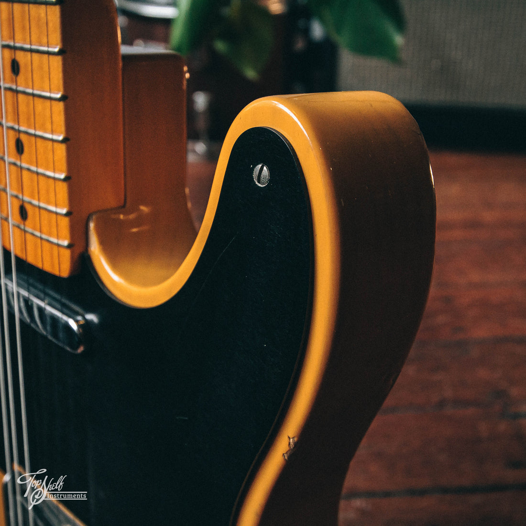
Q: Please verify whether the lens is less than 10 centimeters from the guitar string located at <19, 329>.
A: Nope.
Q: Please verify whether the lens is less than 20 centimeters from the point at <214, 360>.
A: Nope.
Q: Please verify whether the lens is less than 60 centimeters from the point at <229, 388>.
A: Yep.
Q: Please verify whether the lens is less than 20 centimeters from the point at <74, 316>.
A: Nope.
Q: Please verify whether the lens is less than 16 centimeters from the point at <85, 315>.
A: Nope.
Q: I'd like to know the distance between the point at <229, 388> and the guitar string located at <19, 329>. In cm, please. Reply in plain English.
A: distance from the point at <229, 388> to the guitar string located at <19, 329> is roughly 10.2 centimeters
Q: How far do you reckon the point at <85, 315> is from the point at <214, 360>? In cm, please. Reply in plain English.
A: The 3D distance between the point at <85, 315> and the point at <214, 360> comes to 5.9 centimeters.
